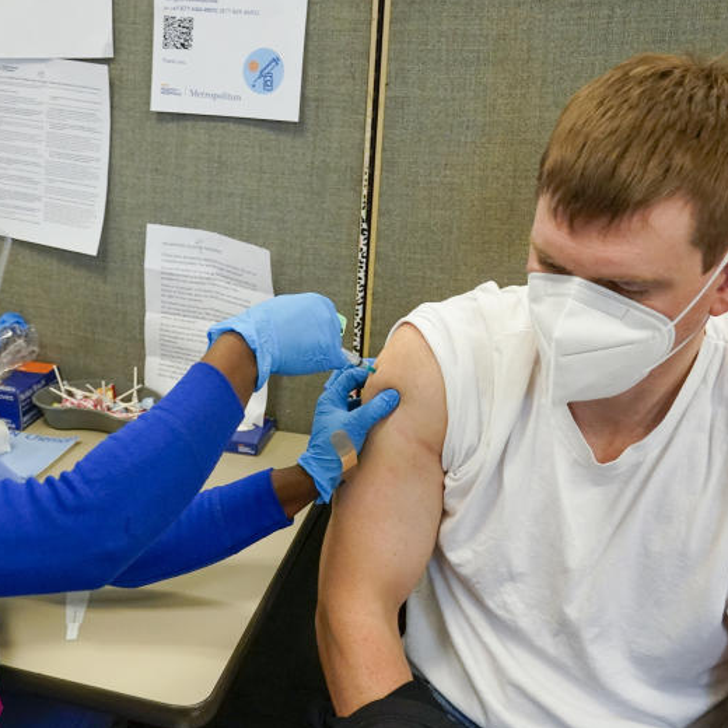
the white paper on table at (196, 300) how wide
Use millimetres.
213 mm
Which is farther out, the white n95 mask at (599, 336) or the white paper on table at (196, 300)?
the white paper on table
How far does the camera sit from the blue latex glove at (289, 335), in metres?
0.976 m
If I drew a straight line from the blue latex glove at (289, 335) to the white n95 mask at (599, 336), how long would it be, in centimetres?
28.1 cm
